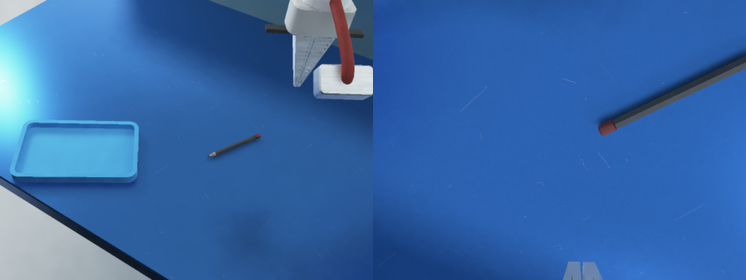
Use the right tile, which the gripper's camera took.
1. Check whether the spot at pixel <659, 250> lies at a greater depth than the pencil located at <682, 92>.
yes
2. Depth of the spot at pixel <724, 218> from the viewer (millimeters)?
322 millimeters
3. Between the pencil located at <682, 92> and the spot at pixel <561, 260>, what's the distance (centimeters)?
18.6 centimeters
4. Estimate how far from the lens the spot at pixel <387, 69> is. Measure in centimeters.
25.5 centimeters
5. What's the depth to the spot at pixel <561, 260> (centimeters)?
35.2 centimeters
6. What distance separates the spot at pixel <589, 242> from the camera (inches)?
13.3 inches
